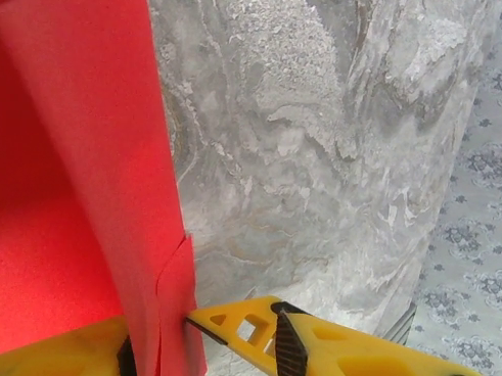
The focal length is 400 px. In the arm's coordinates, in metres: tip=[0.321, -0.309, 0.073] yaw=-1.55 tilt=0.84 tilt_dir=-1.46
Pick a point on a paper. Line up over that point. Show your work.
Paper: at (26, 191)
Spot straight below the gripper: (82, 250)
Error right in the image ≈ -0.014 m
Error up in the image ≈ 0.025 m
Image right, in the arm's axes = (cos(yaw), sin(yaw)) = (cos(-1.55), sin(-1.55)) = (0.021, -1.000)
Image up, in the arm's axes = (-sin(yaw), cos(yaw)) = (1.000, 0.021)
Move = error right × image right + error up × image up = -0.014 × (0.021, -1.000) + 0.025 × (1.000, 0.021) = (0.025, 0.015) m
New position = tip + move = (0.321, -0.309) + (0.025, 0.015) = (0.346, -0.294) m
Distance to move = √(0.025² + 0.015²) = 0.029 m
Lined up already (within 0.02 m)? 0.029 ≥ 0.02, so no
